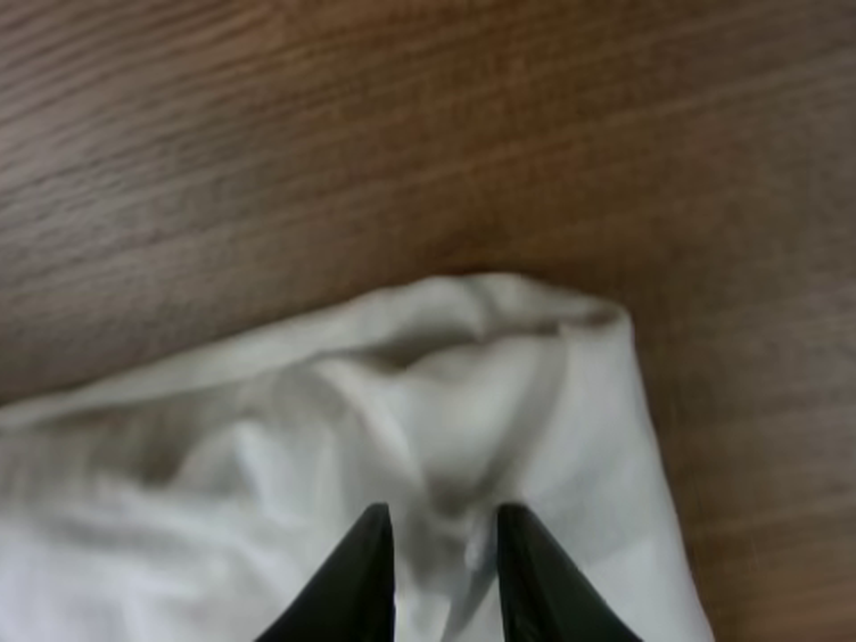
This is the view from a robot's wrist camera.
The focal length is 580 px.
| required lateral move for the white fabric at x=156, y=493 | Left. |
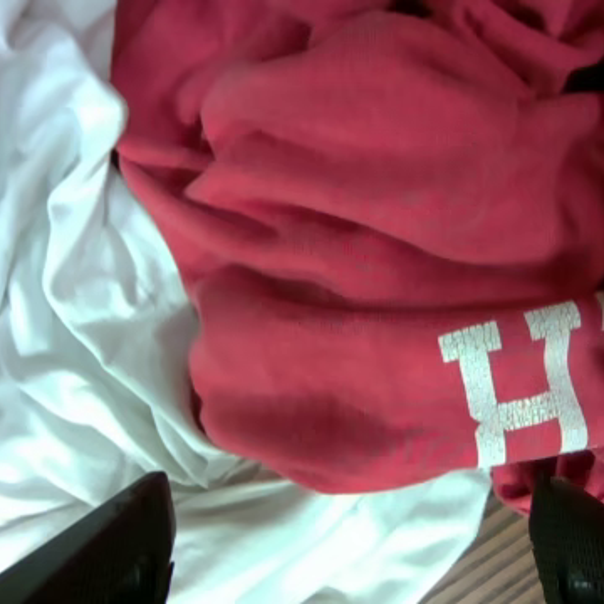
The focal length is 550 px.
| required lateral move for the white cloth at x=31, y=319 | Left. |
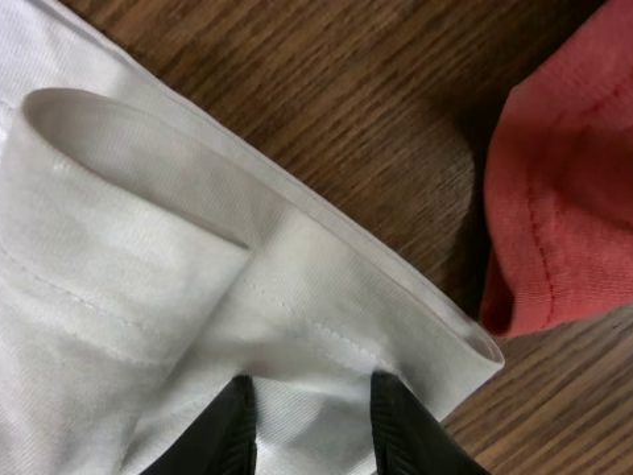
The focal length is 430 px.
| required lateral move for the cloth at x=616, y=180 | Right. |
